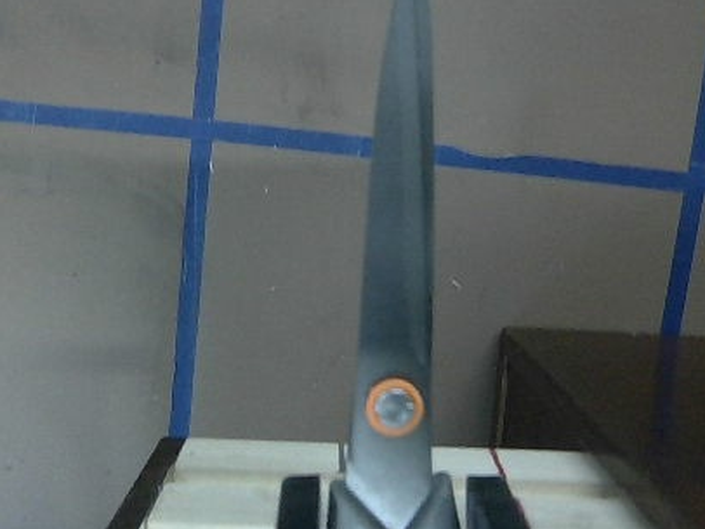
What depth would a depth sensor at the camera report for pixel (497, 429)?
approx. 39.9 centimetres
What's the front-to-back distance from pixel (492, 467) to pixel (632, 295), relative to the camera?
approx. 12.8 centimetres
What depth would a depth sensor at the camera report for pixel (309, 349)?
approx. 39.5 centimetres
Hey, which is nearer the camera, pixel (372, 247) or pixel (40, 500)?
pixel (372, 247)
